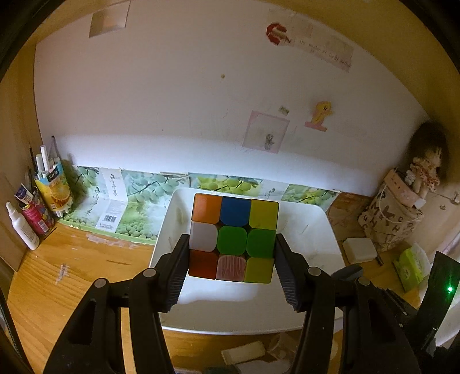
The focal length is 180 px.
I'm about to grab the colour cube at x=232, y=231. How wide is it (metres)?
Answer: About 0.053 metres, judging by the image.
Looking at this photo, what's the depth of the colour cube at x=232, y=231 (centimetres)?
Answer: Roughly 10.7 centimetres from the viewpoint.
